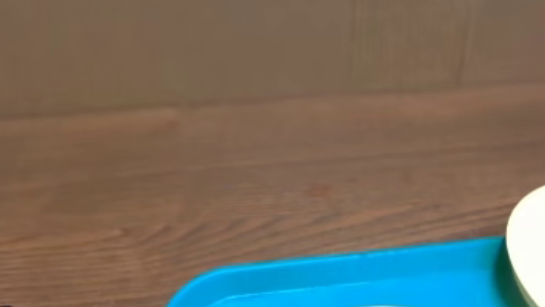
more distant of pixel (475, 13) / pixel (353, 140):
pixel (475, 13)
more distant of pixel (200, 188) / pixel (124, 100):
pixel (124, 100)
pixel (488, 121) observed depth:
55 cm
distance camera to pixel (510, 50):
63 cm
depth reading for pixel (464, 56):
63 cm
